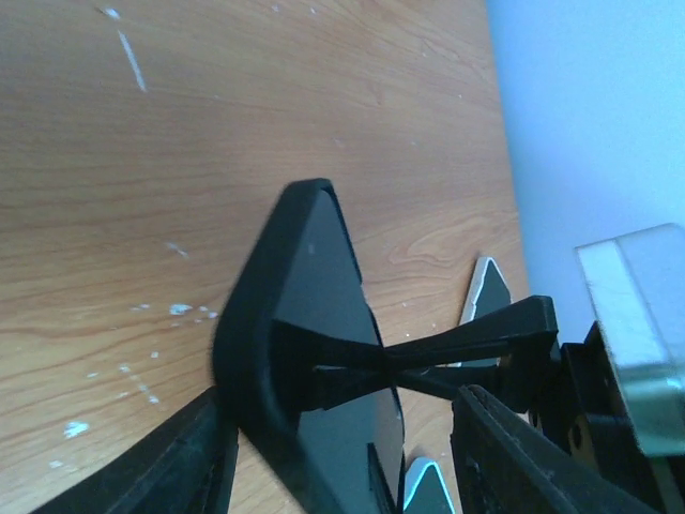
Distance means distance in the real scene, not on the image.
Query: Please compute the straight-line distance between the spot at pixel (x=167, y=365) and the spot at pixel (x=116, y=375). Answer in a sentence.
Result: The vector from the spot at pixel (x=167, y=365) to the spot at pixel (x=116, y=375) has a length of 2.1 centimetres.
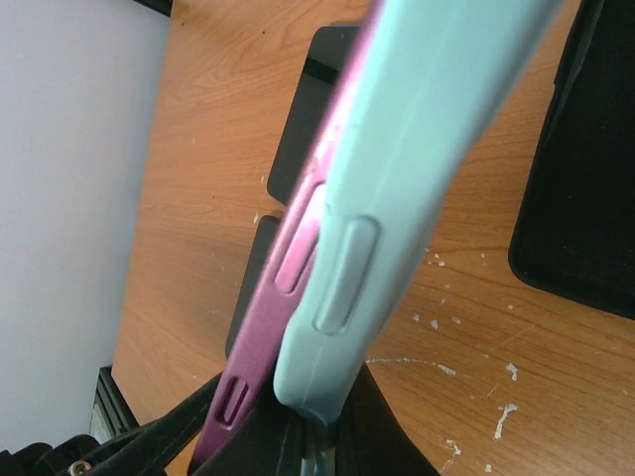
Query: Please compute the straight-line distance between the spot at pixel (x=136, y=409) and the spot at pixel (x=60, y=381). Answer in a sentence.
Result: The vector from the spot at pixel (x=136, y=409) to the spot at pixel (x=60, y=381) has a length of 26.2 centimetres.
